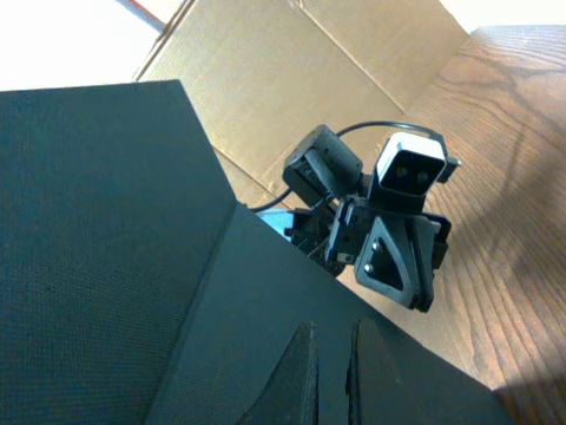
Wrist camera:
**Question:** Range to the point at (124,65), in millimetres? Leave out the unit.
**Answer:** 952

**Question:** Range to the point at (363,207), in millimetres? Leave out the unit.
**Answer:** 311

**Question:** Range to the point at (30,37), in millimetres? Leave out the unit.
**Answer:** 946

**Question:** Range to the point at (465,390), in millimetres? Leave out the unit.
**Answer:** 264

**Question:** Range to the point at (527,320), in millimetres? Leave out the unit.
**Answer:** 311

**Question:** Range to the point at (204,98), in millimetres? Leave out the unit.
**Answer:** 947

